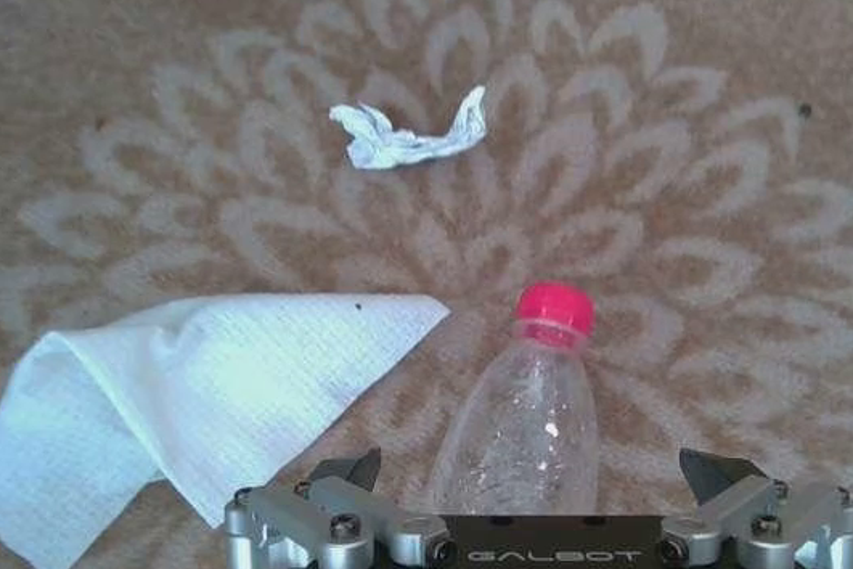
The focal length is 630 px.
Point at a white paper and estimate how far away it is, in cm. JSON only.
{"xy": [204, 392], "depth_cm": 26.5}
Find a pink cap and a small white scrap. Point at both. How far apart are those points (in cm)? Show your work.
Pink cap: at (553, 302), depth: about 26.4 cm
Small white scrap: at (378, 147), depth: about 32.0 cm
Difference across the image: about 11.6 cm
Depth difference = 32.0 - 26.4 = 5.6 cm
Total distance = sqrt(difference across the image^2 + depth difference^2) = sqrt(11.6^2 + 5.6^2) = 12.9 cm
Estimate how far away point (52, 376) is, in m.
0.247
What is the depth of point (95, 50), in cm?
34.5
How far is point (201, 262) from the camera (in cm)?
30.5
